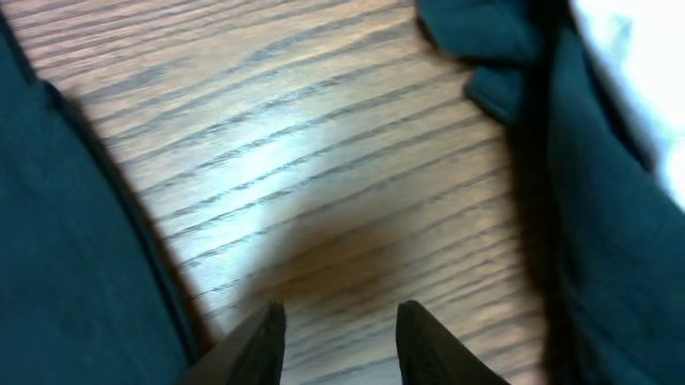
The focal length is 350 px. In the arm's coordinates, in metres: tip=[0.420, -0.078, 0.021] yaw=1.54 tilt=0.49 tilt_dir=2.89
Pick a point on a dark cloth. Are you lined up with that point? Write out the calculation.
Dark cloth: pixel (96, 326)
Going straight down, the gripper lands at: (330, 293)
Gap right in the picture ≈ -0.080 m
Gap up in the picture ≈ -0.010 m
Picture right, in the arm's axes = (cos(yaw), sin(yaw)) = (cos(1.54), sin(1.54)) = (0.031, 1.000)
Picture up, in the arm's axes = (-sin(yaw), cos(yaw)) = (-1.000, 0.031)
Move = gap right · picture right + gap up · picture up = -0.080 · (0.031, 1.000) + (-0.010) · (-1.000, 0.031) = (0.008, -0.080) m
Goal = tip + move = (0.420, -0.078) + (0.008, -0.080) = (0.428, -0.158) m
Distance to move = √(0.008² + (-0.080)²) = 0.080 m
Lined up (within 0.02 m)? 0.080 ≥ 0.02, so no
